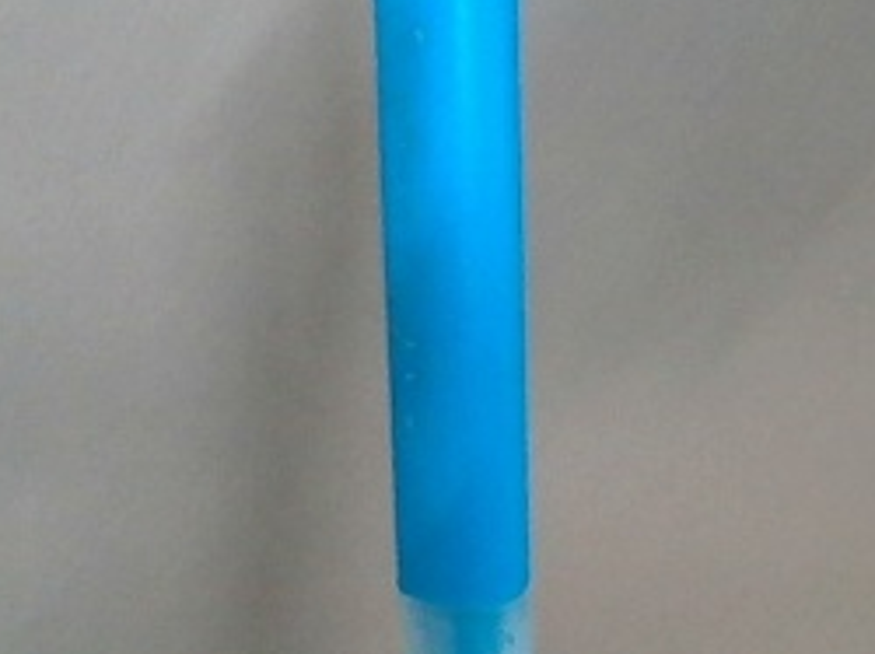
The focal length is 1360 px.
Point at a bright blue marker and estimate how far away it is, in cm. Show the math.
Location: (453, 250)
Edge pixels: (388, 282), (527, 276)
Apparent size = √((527 - 388)² + (282 - 276)²) = 139 px
Physical size ≈ 1.4 cm
Depth = focal length · physical size / apparent size = 1360 · 1.4 / 139 = 13.7 cm
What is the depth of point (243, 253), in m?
0.229
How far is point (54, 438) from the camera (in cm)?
22.7
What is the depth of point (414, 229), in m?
0.133
